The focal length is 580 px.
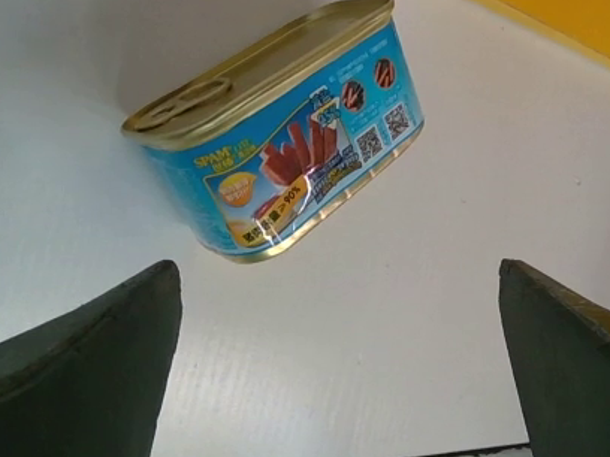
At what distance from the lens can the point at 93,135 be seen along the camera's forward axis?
198 mm

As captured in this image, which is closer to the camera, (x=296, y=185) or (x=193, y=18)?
(x=296, y=185)

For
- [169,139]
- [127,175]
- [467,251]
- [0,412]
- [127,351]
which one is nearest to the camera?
[0,412]

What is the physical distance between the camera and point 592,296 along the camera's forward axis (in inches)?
16.02

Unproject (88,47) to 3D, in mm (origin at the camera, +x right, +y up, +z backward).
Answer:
(-70, 59, -192)

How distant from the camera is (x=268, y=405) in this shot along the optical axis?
0.840 ft

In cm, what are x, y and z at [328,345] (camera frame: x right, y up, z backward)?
(1.1, -5.4, -27.1)

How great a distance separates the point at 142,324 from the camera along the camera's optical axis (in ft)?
0.410

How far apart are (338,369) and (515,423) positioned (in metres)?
0.164

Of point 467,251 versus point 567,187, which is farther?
point 567,187

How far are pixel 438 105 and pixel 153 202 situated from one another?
0.502 feet

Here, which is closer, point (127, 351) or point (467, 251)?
point (127, 351)

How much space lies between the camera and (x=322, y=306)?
0.265 meters

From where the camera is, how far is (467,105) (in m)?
0.302

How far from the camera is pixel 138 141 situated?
0.605ft

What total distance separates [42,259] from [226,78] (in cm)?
8.6

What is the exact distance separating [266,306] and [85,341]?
0.151m

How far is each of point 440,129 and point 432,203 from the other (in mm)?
39

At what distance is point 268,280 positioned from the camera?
9.69 inches

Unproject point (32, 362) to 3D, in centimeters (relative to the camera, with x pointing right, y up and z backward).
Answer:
(-4.0, -2.0, -8.9)

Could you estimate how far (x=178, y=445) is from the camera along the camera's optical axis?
0.234 m

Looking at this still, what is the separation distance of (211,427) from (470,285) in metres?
0.162

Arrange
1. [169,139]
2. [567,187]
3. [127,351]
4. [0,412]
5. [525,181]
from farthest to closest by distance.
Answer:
[567,187]
[525,181]
[169,139]
[127,351]
[0,412]
